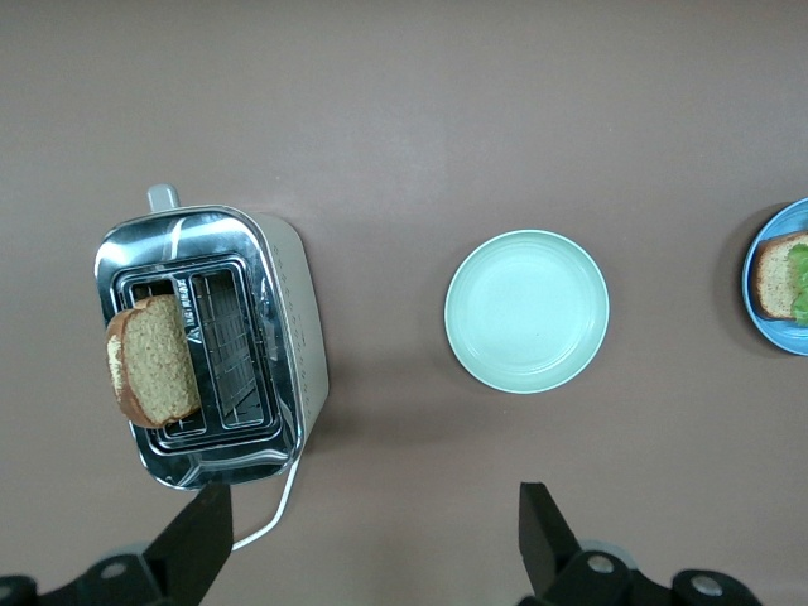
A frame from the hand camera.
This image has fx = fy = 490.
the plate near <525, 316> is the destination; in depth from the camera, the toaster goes farther
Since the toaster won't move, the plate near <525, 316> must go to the left in the image to meet it.
